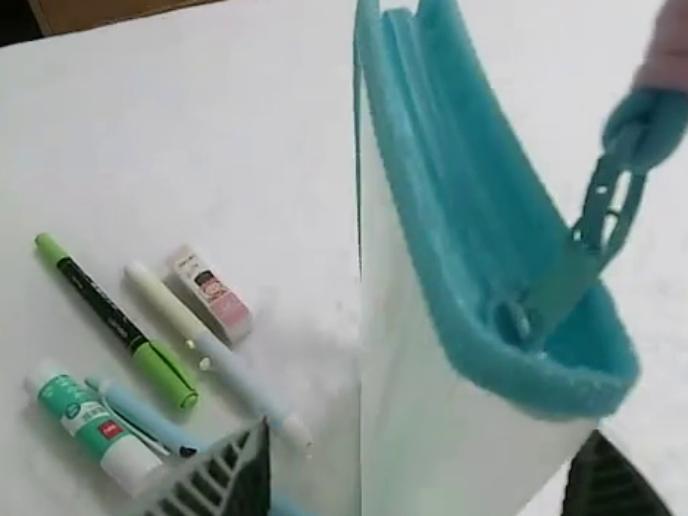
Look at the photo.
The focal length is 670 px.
- line length the blue pen at (x=149, y=425) to the green marker at (x=110, y=321): 2.1 in
- the white pen at (x=215, y=353) distance from the glue stick at (x=96, y=422): 2.3 in
- the eraser at (x=208, y=293) z-depth: 12.3 in
- depth to the glue stick at (x=96, y=422): 11.1 in
